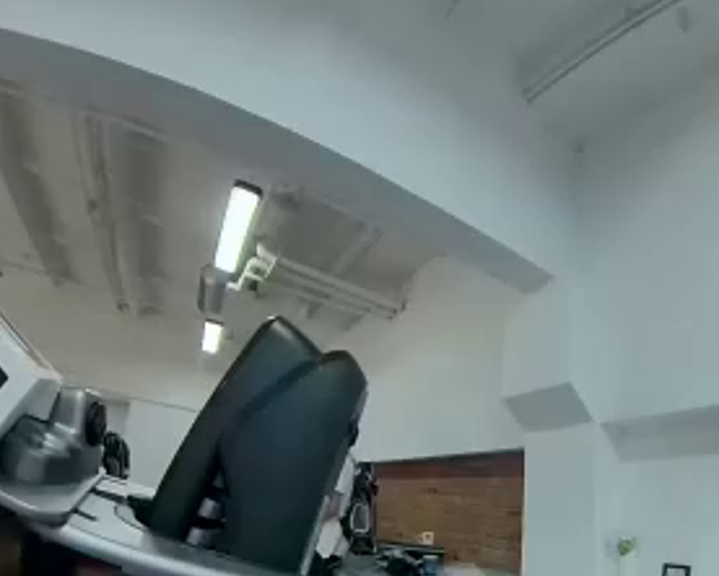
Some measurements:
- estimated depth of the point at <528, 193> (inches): 66.7
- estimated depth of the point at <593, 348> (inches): 54.1
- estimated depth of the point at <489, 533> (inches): 68.3
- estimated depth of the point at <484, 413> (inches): 77.6
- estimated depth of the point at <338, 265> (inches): 146.7
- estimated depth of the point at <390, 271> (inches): 142.6
